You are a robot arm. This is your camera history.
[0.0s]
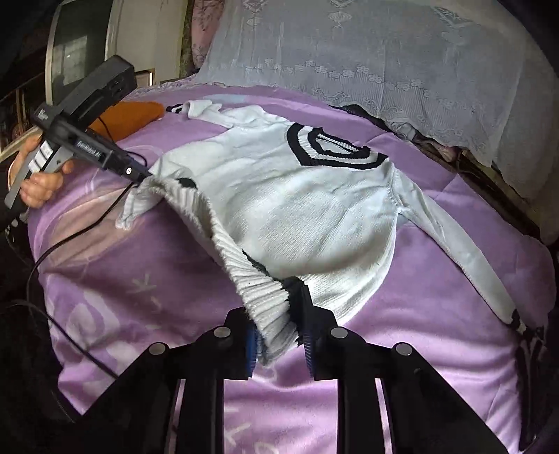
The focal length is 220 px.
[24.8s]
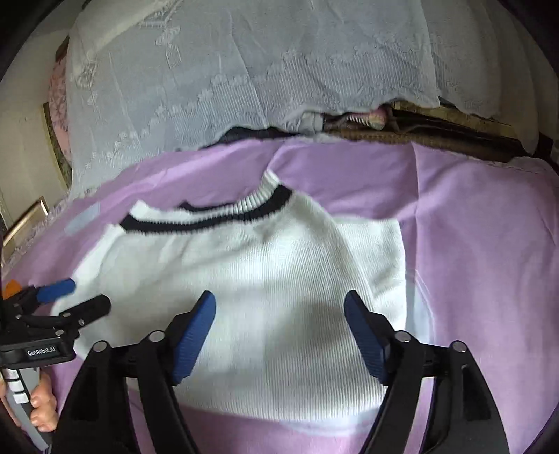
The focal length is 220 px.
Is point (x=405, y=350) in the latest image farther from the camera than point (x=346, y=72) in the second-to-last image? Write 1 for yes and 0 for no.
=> 0
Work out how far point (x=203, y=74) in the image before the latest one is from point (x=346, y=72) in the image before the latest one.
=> 770 millimetres.
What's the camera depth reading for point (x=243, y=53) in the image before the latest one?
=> 781 millimetres.
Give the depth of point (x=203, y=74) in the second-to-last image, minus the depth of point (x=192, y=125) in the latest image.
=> 317 millimetres.
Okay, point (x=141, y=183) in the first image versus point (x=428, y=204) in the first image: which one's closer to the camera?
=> Point (x=141, y=183) in the first image.
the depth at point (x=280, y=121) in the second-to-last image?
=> 471 millimetres.
